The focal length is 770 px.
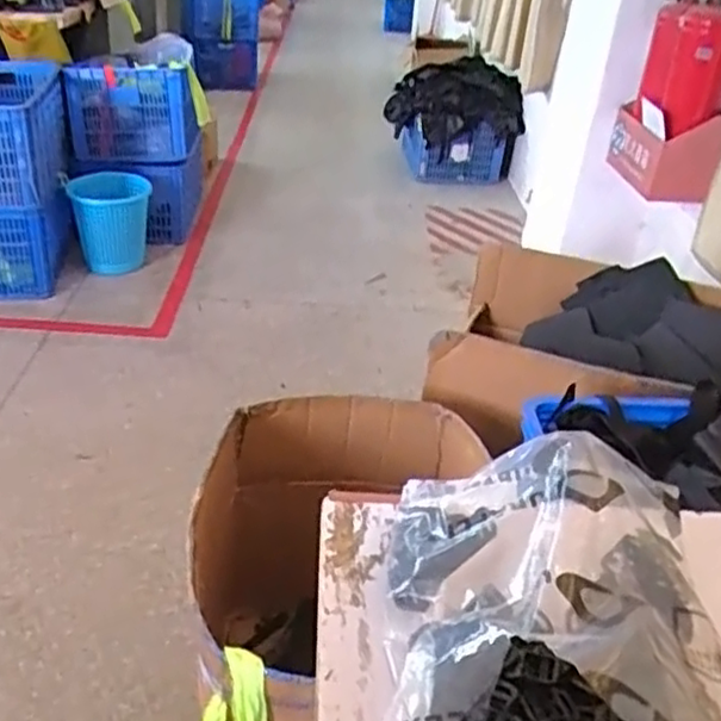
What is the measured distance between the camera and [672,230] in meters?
1.816

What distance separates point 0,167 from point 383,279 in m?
1.214

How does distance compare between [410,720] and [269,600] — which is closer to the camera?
[410,720]

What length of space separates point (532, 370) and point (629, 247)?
3.502ft

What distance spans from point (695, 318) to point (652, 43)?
2.312 feet

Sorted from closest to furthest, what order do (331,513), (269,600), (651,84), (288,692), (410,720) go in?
1. (410,720)
2. (331,513)
3. (288,692)
4. (269,600)
5. (651,84)

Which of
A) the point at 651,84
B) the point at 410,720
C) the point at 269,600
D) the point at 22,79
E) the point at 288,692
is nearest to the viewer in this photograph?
the point at 410,720

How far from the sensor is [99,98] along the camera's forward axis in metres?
2.357

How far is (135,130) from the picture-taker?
2410 millimetres

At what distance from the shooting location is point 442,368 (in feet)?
4.137

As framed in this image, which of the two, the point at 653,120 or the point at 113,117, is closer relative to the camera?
the point at 653,120

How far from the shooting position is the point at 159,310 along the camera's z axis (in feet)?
7.585

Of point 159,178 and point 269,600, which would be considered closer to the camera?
point 269,600

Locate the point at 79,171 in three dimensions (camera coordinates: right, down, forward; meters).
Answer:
(-0.916, -0.617, 2.458)

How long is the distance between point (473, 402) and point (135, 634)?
75.6cm

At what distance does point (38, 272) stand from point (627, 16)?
1783 millimetres

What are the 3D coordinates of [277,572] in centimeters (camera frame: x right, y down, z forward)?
(-15.3, 38.8, 141.3)

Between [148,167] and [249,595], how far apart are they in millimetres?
1594

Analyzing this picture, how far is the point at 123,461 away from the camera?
1843mm

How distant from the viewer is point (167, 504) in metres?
1.649

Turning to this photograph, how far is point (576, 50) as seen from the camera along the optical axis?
6.983ft

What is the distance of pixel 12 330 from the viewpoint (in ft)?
7.159

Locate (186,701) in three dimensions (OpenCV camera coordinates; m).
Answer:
(-0.291, 0.569, 1.286)
